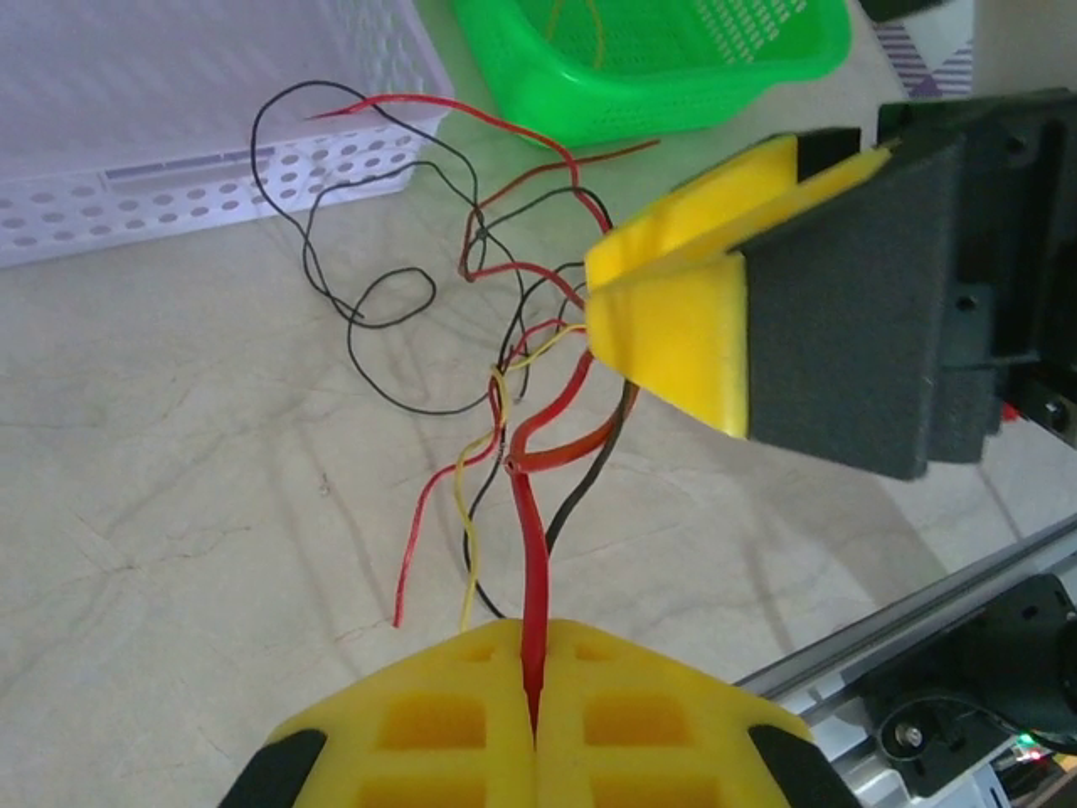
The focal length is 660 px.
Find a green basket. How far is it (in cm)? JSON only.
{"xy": [584, 71], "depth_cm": 34.4}
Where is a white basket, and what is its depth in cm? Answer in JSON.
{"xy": [132, 100], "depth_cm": 35.5}
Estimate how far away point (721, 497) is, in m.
0.40
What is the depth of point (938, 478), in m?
0.47
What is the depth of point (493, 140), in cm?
43.2
